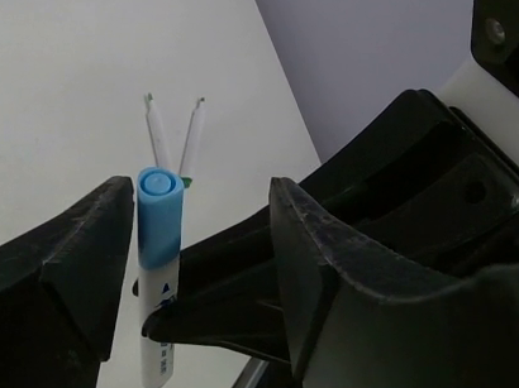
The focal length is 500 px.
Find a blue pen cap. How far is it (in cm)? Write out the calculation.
Location: (161, 187)
Endpoints: (138, 218), (181, 218)
Apparent size = 181 - 138 = 43 px
Physical size ≈ 1.2 cm
Depth = focal length × physical size / apparent size = 500 × 1.2 / 43 = 14.0 cm
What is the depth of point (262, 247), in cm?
16.8
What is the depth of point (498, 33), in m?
0.16
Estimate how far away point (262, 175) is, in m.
0.61
